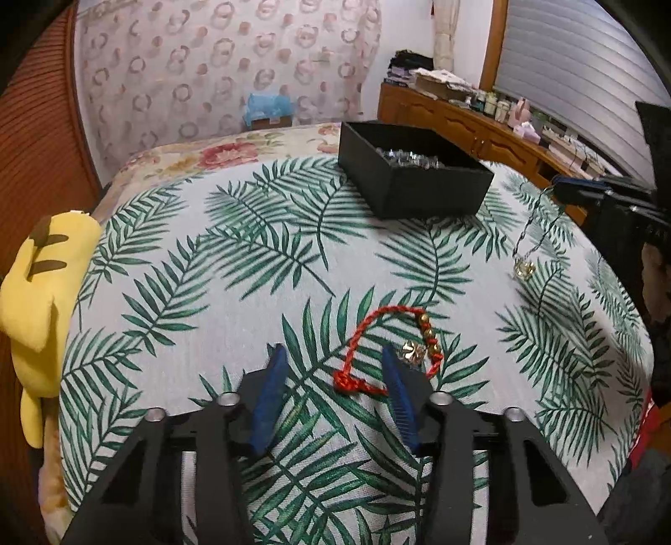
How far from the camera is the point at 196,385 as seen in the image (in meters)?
0.122

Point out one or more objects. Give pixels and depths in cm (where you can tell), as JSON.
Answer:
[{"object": "leafy cloth", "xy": [234, 272], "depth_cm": 17.5}, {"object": "red bracelet", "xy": [346, 381]}, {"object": "yellow plush toy", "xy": [37, 289]}]

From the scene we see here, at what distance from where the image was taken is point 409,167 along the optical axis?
0.183 meters

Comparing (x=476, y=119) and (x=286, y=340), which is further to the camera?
(x=476, y=119)

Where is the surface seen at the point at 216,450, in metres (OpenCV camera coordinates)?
(-0.031, 0.043, 0.052)

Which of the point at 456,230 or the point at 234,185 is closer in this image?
the point at 456,230

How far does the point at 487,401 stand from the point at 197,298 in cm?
20.0

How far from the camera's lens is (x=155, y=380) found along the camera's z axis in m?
0.119

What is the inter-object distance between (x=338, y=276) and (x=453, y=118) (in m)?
1.718

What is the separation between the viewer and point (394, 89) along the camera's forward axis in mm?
1652

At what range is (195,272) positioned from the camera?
17.2 centimetres

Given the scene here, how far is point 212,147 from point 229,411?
128.1 cm

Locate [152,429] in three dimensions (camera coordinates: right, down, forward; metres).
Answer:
(-0.056, 0.044, 0.055)

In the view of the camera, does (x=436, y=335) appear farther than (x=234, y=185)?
No

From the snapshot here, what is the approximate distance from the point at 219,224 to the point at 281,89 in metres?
1.995

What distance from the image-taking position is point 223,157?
93.1cm

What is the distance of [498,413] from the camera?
122mm

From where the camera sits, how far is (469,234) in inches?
9.02
